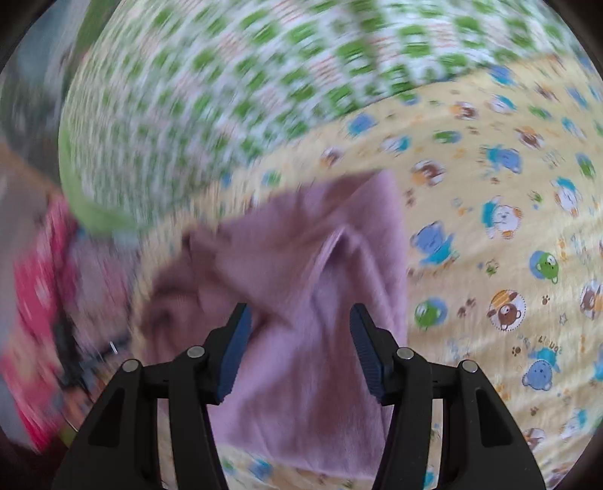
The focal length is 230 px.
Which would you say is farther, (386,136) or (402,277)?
(386,136)

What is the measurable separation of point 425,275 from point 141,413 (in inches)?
7.51

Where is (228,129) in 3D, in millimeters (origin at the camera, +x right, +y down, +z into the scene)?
(-100, -172, 292)

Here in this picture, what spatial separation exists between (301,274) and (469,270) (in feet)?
0.437

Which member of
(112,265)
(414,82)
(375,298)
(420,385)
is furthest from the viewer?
(112,265)

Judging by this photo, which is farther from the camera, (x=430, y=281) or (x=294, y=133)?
(x=294, y=133)

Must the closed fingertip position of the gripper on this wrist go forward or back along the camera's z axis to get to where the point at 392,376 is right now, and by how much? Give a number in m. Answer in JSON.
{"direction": "back", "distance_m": 0.063}

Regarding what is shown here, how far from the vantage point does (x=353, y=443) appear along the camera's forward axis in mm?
122

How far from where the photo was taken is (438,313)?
0.148 metres

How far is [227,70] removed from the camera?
0.210 m

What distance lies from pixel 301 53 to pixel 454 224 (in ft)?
0.783

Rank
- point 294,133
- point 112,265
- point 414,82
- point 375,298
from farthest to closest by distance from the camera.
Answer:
point 112,265 > point 294,133 > point 414,82 > point 375,298

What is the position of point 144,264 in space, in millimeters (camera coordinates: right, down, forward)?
(-426, 42, 537)

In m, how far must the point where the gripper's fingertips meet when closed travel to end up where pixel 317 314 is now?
0.052

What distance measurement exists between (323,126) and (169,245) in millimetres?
389

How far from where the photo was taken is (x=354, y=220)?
19.0 cm

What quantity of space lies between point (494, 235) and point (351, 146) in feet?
0.583

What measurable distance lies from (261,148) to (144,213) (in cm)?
37.4

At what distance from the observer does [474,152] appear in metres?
0.147

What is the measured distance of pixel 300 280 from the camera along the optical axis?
17.9 cm

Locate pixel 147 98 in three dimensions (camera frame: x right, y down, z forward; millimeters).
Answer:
(-215, -214, 224)

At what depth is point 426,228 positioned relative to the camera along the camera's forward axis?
0.545 feet

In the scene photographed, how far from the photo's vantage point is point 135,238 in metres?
0.608

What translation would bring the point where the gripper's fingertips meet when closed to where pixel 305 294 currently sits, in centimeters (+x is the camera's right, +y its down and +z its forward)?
(0.4, -0.2, 4.5)

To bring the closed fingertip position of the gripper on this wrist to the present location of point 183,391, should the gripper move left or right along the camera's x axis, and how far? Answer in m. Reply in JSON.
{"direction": "left", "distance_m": 0.036}

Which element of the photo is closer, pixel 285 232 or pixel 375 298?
pixel 375 298

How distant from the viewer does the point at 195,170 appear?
36.9 centimetres
